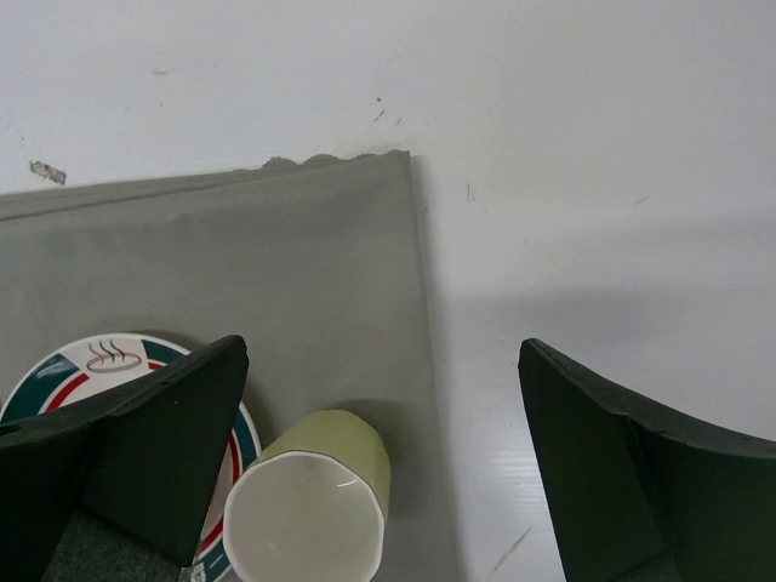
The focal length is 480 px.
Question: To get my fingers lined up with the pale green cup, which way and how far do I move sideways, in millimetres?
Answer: left 43

